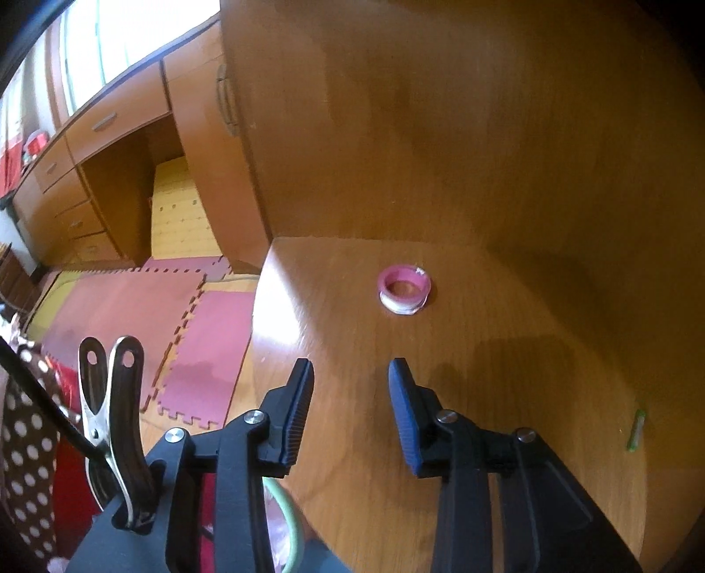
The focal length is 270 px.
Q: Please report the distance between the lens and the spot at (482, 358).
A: Roughly 18.9 cm
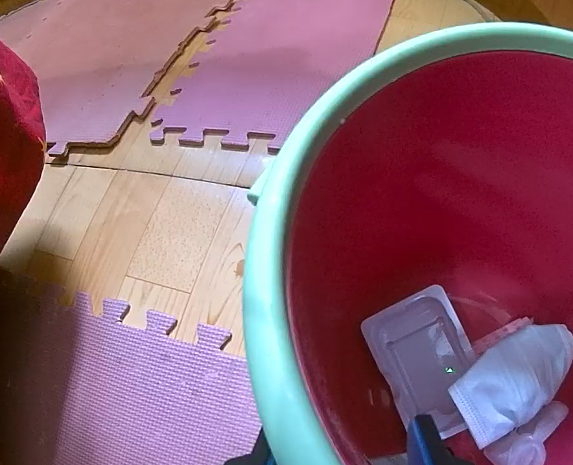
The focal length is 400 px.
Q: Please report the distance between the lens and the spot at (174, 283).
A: Roughly 38.6 cm
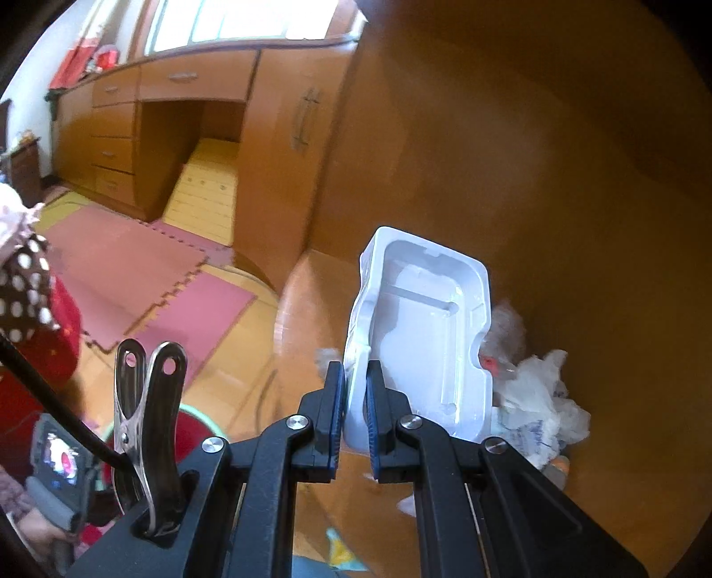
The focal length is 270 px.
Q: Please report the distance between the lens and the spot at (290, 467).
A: Roughly 6.7 cm
